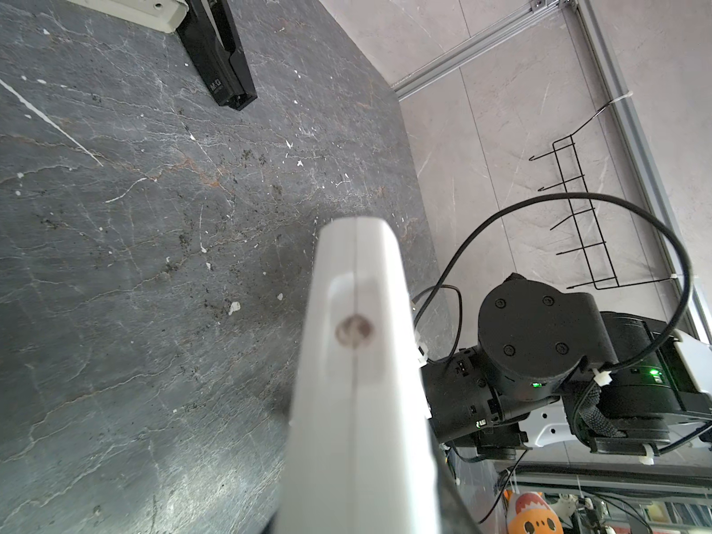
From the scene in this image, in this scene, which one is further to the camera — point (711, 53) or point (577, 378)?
point (711, 53)

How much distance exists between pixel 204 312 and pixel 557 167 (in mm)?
796

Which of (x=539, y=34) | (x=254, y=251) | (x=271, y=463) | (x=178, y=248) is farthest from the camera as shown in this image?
(x=539, y=34)

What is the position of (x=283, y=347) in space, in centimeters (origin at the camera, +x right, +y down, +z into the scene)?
(-6.9, 7.2, 29.7)

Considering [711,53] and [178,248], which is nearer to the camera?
[178,248]

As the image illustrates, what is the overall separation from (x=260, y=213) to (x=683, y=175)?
0.828 m

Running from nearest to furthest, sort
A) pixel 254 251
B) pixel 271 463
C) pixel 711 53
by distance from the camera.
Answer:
pixel 271 463 → pixel 254 251 → pixel 711 53

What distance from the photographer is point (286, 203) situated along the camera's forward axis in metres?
0.345

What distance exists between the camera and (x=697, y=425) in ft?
0.774

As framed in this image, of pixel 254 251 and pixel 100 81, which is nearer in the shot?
pixel 100 81

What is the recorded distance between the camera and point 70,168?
191 millimetres

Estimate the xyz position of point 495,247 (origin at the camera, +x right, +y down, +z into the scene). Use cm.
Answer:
(36.9, -4.9, 76.6)

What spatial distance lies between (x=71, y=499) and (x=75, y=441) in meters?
0.025

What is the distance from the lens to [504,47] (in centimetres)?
74.0

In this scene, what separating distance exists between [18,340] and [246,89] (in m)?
0.243

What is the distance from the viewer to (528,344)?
16.9 cm

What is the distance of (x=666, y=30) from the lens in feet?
1.894

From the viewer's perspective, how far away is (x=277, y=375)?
28.4cm

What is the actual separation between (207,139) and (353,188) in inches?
9.91

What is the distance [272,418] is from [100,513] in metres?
0.116

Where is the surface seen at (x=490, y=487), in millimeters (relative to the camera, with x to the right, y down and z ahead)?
(317, 481, 705)

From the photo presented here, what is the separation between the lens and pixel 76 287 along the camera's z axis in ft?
0.599

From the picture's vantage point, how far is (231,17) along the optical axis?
0.292 meters
